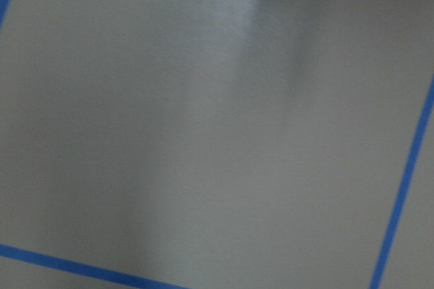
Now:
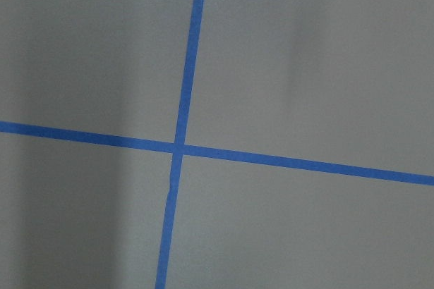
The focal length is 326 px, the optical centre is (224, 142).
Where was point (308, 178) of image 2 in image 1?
out of view
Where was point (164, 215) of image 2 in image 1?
out of view
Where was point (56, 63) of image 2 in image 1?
[270, 242]
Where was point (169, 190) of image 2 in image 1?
out of view
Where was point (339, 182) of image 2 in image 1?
out of view
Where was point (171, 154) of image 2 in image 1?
out of view
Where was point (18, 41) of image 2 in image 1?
[240, 217]
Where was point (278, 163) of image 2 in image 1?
out of view
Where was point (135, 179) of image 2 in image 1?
out of view
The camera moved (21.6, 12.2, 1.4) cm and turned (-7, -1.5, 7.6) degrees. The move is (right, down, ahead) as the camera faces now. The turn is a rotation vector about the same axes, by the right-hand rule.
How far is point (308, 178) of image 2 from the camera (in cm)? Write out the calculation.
In image 1: out of view, so can't triangulate
Depth by eye ≈ 33.8 cm
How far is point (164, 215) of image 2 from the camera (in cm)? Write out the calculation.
In image 1: out of view, so can't triangulate
Depth by eye ≈ 32.7 cm
